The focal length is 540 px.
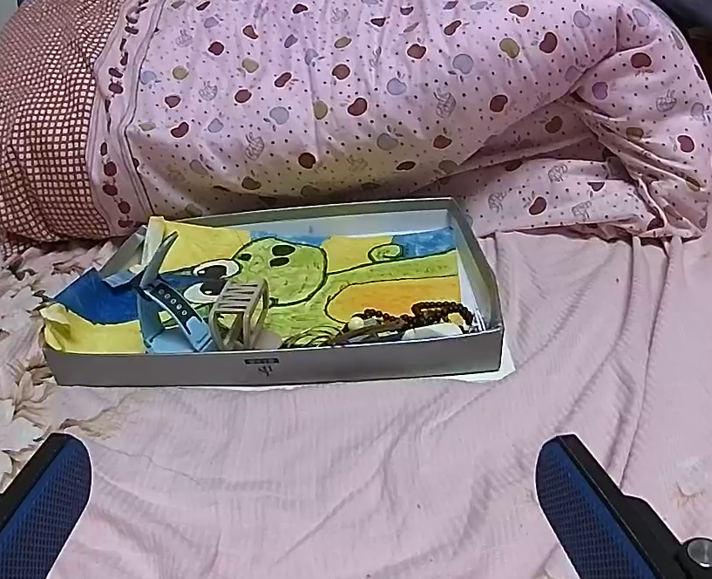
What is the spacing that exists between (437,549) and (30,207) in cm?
61.8

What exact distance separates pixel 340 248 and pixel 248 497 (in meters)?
0.317

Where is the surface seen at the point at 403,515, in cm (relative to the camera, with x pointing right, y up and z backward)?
(2.6, -11.5, -25.7)

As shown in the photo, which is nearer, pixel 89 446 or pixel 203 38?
pixel 89 446

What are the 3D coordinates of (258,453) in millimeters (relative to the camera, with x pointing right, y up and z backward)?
(-58, -99, -308)

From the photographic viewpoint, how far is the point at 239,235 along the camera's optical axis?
0.574 metres

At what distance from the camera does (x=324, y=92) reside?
508 mm

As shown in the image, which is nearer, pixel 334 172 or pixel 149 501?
pixel 149 501

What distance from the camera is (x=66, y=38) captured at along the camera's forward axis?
1.886 ft

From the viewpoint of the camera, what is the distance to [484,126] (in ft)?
1.646

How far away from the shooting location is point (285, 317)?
1.467 feet

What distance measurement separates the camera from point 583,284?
43.2cm

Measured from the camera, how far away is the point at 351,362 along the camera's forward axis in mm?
355

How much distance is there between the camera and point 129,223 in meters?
0.583

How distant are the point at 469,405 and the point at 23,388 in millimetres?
341

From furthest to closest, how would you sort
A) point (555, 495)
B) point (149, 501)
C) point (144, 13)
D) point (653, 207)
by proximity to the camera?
point (144, 13)
point (653, 207)
point (149, 501)
point (555, 495)

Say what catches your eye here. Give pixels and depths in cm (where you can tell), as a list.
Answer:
- tray (271, 368): 36.0 cm
- bead string (410, 320)
- clip (240, 316): 36.8 cm
- watch (171, 311): 37.1 cm

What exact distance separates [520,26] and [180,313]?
400mm
